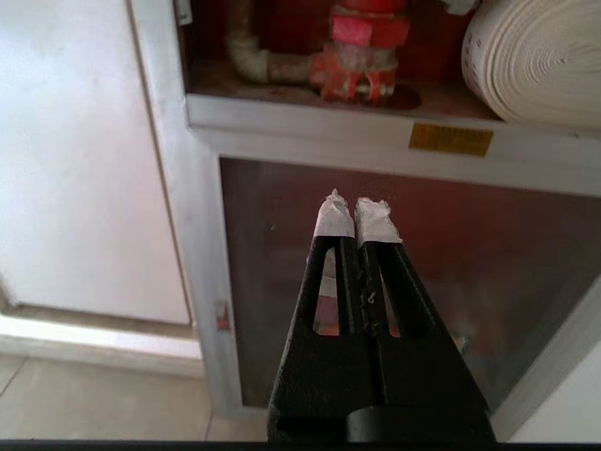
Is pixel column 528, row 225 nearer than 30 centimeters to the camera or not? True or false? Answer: false
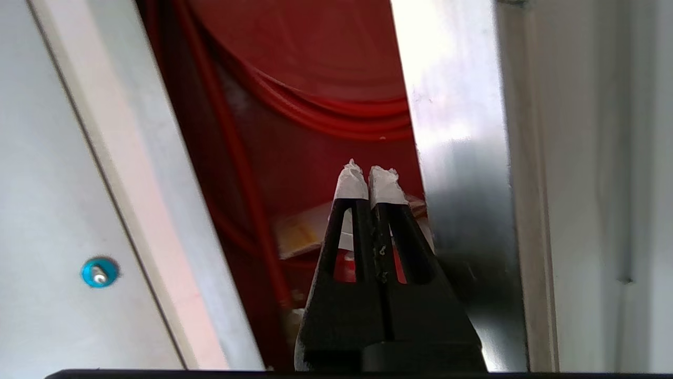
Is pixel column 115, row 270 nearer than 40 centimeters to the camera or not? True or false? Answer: false
